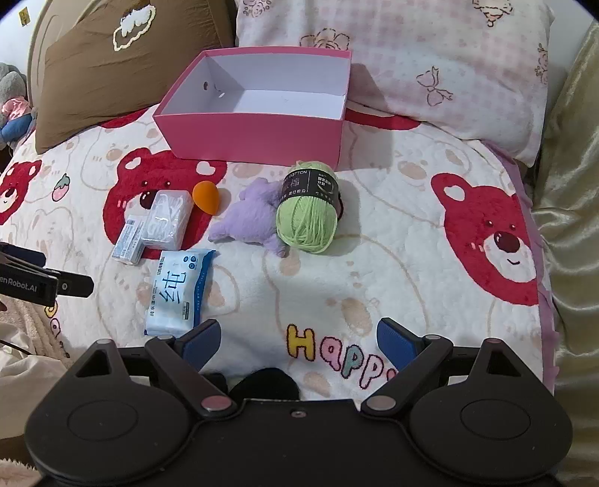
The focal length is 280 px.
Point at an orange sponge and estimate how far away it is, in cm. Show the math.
Location: (207, 197)
Edge pixels: (194, 203), (220, 194)
Size in pixels = √((220 − 194)² + (203 − 194)²) = 28 px
Real size ≈ 3.9 cm
Depth = focal length × real size / size in pixels = 280 × 3.9 / 28 = 39.0 cm
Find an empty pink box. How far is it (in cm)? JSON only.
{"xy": [255, 131], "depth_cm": 34.6}
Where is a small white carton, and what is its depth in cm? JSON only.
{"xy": [129, 242], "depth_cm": 35.4}
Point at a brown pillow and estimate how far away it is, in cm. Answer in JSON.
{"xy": [124, 71], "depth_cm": 42.1}
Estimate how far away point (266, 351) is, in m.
0.31
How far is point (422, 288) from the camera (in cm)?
32.9
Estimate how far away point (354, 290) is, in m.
0.34
